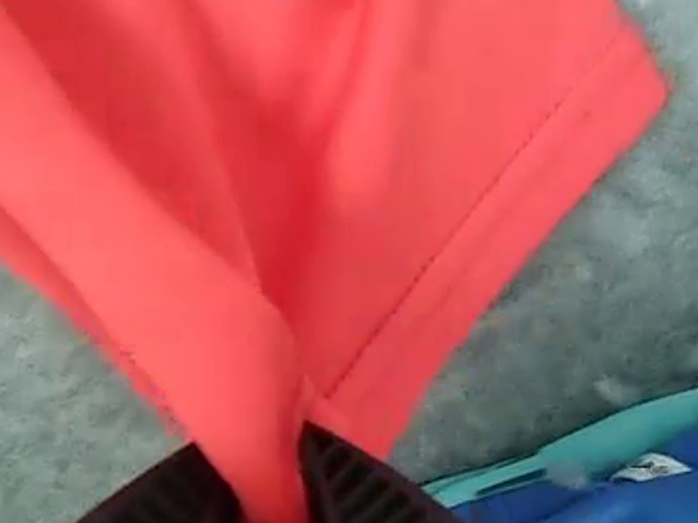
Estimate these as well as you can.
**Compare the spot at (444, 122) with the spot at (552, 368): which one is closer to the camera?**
the spot at (444, 122)

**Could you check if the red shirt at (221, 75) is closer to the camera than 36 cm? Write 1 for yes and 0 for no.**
1

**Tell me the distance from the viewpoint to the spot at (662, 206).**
about 20.7 cm

